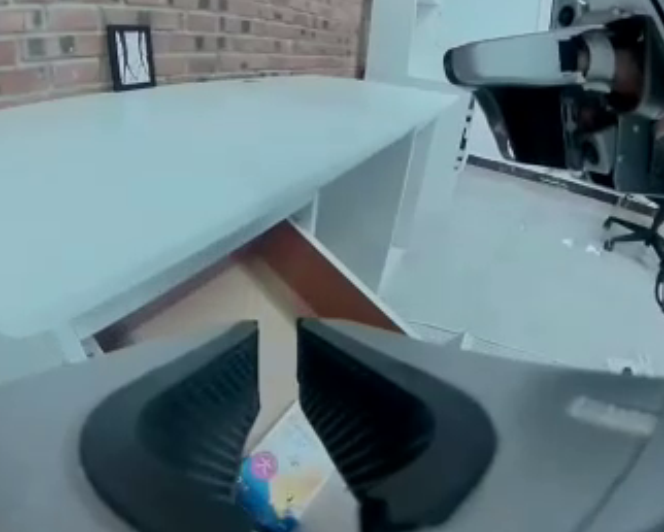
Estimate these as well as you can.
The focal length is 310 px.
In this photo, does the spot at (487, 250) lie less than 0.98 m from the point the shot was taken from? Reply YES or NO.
NO
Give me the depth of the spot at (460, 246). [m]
about 1.62 m
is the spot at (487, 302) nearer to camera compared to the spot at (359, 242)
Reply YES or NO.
NO
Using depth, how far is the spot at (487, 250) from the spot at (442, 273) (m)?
about 0.40 m
